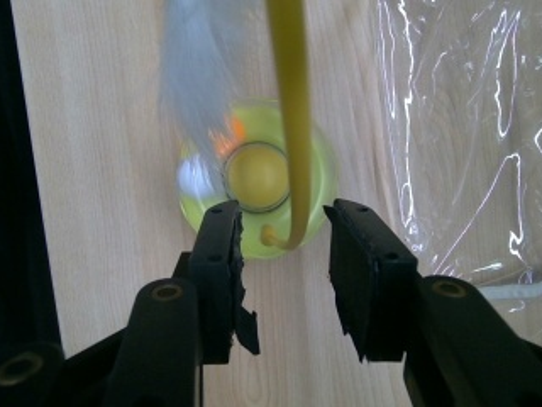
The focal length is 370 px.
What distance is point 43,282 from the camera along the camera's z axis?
27.4 cm

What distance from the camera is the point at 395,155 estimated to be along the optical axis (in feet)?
0.864

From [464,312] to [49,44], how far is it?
253mm

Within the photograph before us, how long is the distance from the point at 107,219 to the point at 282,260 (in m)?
0.115

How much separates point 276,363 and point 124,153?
0.566ft

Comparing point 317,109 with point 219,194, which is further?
point 317,109

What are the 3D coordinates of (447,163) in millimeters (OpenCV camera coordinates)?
(128, -29, 272)

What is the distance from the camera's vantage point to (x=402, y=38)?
26.1 cm

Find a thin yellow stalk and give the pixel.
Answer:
(292, 102)

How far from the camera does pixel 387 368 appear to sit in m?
0.270

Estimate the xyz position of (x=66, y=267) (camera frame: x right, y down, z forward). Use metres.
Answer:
(-0.126, 0.039, 0.222)

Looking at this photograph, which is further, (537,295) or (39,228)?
(537,295)

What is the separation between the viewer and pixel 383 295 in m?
0.075

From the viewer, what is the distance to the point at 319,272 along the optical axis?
0.838ft

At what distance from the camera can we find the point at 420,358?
69mm

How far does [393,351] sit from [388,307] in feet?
0.037

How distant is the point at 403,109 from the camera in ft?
0.865

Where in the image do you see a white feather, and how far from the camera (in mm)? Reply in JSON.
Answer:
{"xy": [195, 58], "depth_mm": 232}

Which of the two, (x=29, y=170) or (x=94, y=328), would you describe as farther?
(x=29, y=170)
